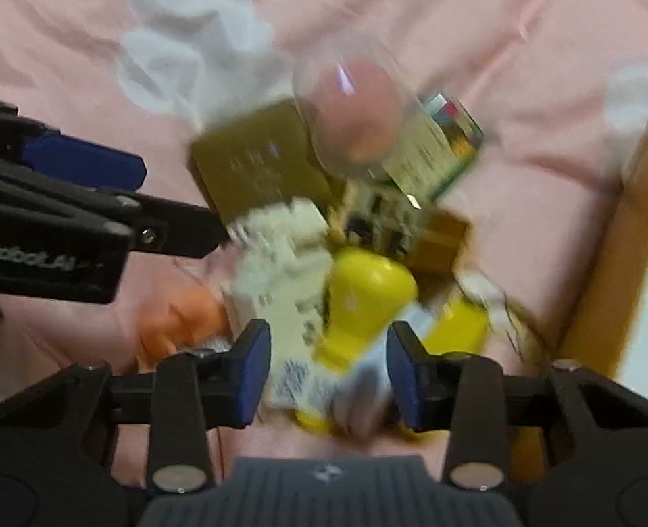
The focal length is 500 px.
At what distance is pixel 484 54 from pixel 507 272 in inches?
6.45

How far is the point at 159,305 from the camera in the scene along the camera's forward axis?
0.808 feet

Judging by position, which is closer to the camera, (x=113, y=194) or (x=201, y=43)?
(x=113, y=194)

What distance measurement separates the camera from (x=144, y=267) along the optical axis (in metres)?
0.242

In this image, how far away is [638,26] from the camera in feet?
0.966

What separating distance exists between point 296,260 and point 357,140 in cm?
7.2

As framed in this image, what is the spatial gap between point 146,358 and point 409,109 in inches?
7.84

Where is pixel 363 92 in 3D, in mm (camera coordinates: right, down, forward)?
(20, -86, 247)

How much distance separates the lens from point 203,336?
0.247 meters

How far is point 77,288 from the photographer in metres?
0.109

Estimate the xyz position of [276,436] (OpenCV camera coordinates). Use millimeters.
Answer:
(-22, 81, 227)

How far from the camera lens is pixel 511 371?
0.232 meters

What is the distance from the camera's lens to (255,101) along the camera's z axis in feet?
0.942

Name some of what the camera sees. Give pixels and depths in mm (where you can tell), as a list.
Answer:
- gold box (258, 165): 250 mm
- yellow bottle (361, 298): 213 mm
- clear glass (353, 107)

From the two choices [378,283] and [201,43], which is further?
[201,43]

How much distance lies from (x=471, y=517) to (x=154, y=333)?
8.30 inches

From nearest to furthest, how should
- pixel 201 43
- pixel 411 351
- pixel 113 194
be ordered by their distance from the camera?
pixel 411 351
pixel 113 194
pixel 201 43

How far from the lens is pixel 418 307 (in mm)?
220
